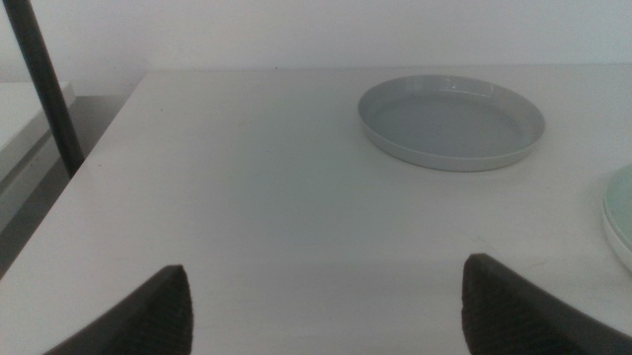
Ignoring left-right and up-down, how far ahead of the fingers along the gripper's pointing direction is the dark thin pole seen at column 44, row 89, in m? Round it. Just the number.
0.30
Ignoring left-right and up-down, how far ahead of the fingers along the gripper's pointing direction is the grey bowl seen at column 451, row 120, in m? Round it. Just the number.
0.38
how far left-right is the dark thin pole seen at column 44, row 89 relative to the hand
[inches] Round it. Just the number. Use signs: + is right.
-10
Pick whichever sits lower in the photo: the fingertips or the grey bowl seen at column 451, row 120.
the fingertips
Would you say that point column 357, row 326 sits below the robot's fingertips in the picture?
yes
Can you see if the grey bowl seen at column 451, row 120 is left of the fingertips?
no
